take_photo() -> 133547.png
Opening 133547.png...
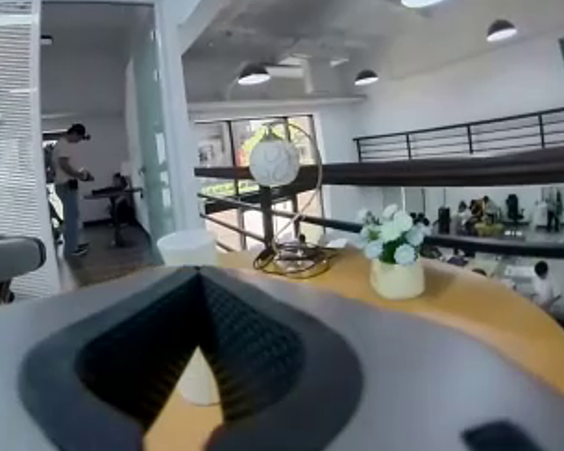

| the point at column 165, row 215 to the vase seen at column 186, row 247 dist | 6.0 feet |
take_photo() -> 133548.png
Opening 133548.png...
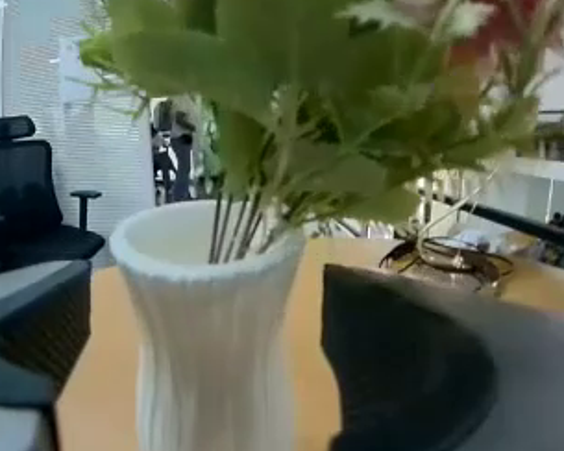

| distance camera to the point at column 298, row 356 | 1.1 feet |
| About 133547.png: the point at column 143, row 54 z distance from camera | 5.6 feet |
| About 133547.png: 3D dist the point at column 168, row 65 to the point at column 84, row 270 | 6.9 feet |
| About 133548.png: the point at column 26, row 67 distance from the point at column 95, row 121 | 2.1 feet |
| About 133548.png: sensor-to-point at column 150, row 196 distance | 4.9 feet |
